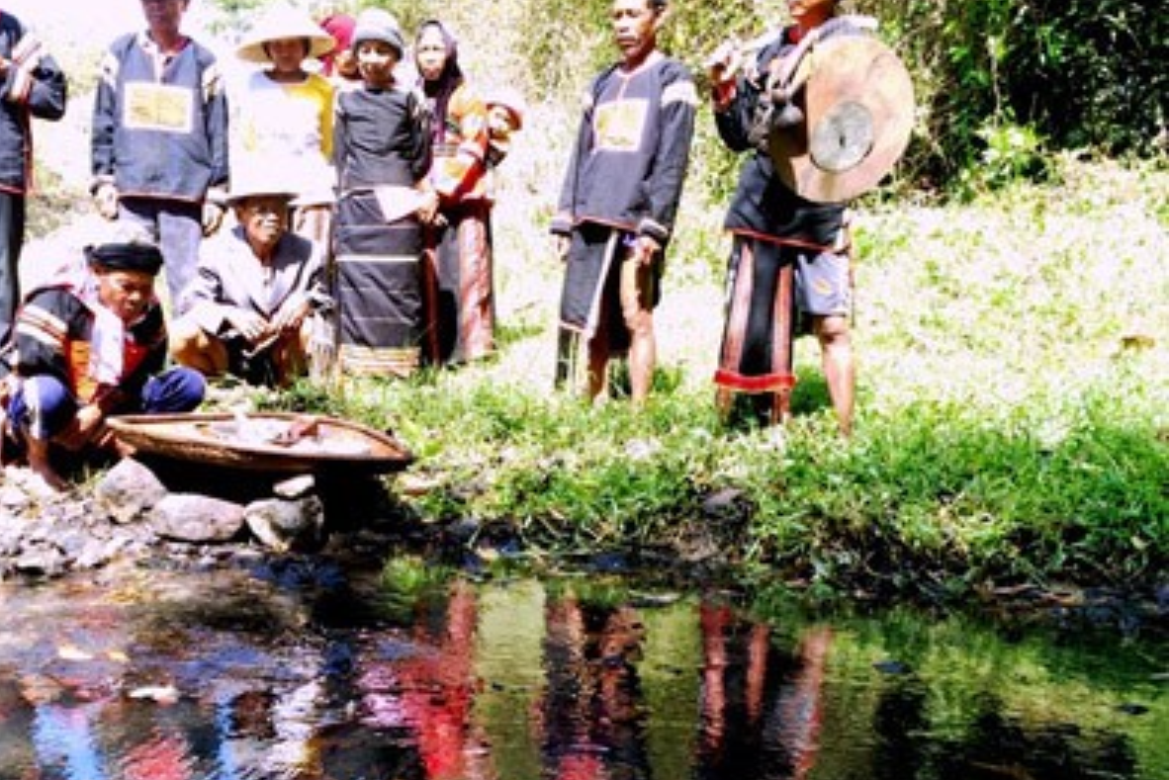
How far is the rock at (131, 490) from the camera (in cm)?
530.1
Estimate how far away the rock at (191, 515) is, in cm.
513.3
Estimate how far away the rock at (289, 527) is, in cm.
512.9
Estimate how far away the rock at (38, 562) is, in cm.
463.7
